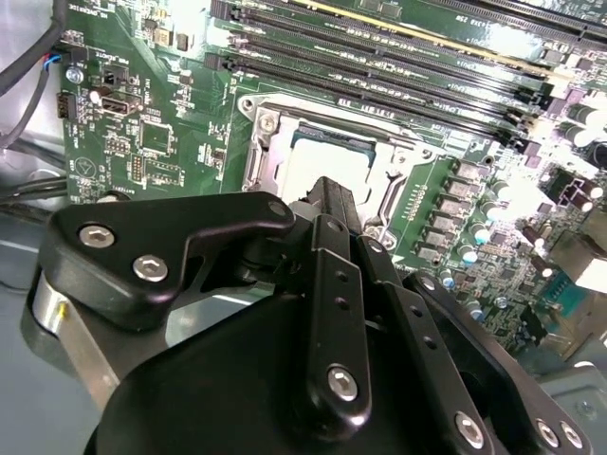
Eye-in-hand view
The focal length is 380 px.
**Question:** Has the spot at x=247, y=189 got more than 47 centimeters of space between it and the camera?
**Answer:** no

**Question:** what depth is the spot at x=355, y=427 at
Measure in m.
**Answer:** Depth: 0.06 meters.

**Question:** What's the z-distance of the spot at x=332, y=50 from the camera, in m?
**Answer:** Its depth is about 0.17 meters.

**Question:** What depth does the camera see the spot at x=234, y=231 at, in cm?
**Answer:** Somewhere near 10 centimeters.

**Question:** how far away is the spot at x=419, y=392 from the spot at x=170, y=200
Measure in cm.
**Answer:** approx 7 centimeters

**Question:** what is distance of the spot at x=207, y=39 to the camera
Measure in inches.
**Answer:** I'd estimate 7 inches.

